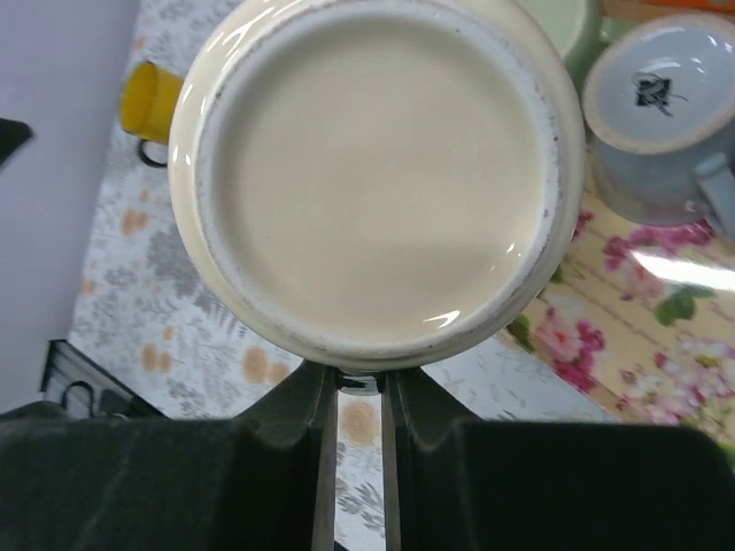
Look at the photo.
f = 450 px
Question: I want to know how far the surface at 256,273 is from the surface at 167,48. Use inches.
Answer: 29.1

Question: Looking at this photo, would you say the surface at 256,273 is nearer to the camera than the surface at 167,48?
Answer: yes

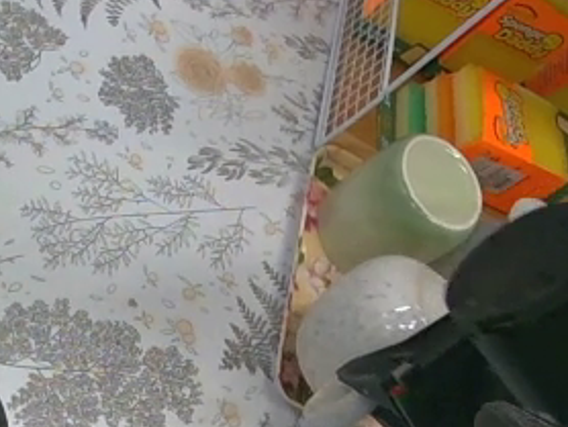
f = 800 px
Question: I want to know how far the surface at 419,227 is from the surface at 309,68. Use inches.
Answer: 7.7

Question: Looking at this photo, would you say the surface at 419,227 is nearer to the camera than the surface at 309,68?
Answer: yes

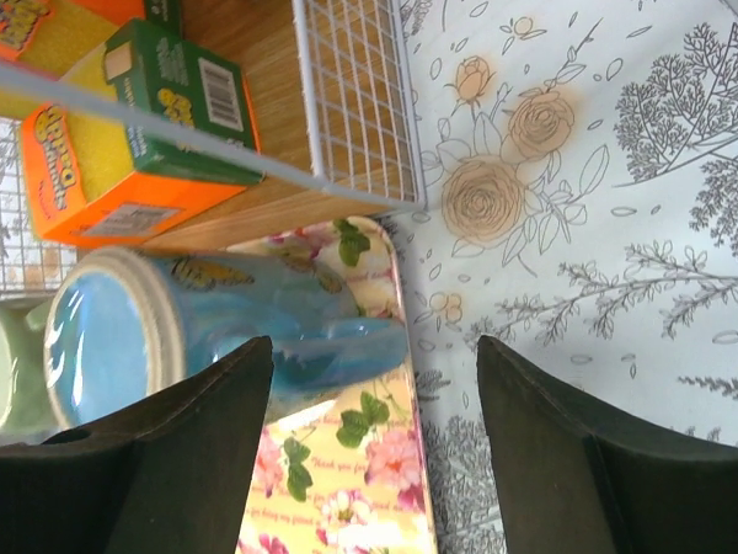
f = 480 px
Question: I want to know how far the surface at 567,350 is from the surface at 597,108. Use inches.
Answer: 3.9

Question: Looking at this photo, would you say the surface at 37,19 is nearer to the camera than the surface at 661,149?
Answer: no

